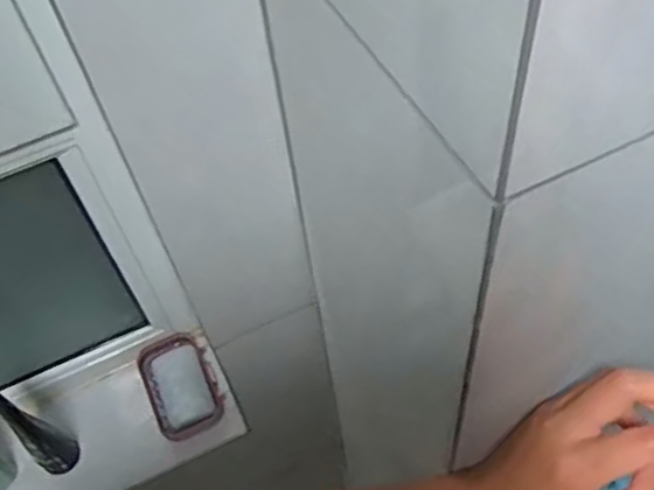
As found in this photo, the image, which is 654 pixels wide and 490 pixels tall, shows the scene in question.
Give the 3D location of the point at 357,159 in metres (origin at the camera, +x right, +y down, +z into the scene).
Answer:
(0.023, -0.064, 0.536)

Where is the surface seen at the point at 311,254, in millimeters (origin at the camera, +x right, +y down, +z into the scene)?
(-13, 8, 603)

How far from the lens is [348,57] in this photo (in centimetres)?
47.0

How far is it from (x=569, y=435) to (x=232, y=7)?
1.008 feet

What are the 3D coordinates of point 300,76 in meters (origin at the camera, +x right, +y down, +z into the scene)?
(-0.017, -0.109, 0.466)

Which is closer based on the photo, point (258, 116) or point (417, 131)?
point (258, 116)

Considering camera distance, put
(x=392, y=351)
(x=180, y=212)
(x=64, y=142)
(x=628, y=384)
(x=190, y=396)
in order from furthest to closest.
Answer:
1. (x=190, y=396)
2. (x=392, y=351)
3. (x=64, y=142)
4. (x=180, y=212)
5. (x=628, y=384)

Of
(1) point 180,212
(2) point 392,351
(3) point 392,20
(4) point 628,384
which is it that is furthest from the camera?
(2) point 392,351

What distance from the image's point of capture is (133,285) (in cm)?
81.7

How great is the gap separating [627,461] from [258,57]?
0.313 meters

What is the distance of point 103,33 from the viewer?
38.4cm

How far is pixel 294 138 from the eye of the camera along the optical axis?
0.501 metres

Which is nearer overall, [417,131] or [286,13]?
[286,13]

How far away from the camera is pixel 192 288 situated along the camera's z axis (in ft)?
1.966

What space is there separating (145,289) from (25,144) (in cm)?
27.2

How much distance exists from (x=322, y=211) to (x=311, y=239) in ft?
0.107

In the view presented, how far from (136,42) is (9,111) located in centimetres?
21.2

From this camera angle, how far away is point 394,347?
2.264 ft

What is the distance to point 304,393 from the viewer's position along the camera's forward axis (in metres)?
0.887

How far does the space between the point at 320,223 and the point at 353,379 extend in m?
0.207

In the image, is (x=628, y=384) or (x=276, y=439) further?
(x=276, y=439)

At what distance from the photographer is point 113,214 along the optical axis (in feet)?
2.377

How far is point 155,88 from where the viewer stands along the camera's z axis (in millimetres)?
424
